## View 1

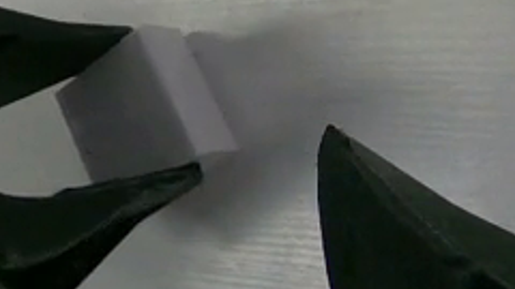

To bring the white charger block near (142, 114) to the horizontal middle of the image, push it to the right.
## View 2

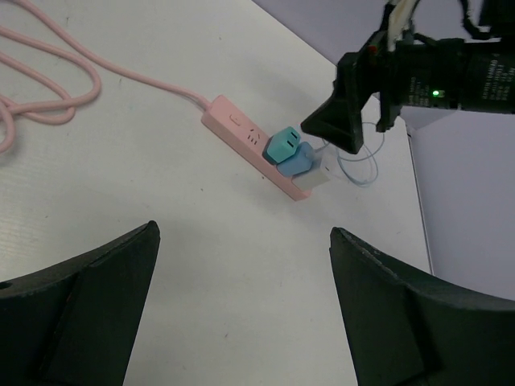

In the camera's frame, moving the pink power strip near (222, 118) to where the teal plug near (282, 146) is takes 8.0 centimeters to the right, 3.8 centimeters down and 0.1 centimeters back.
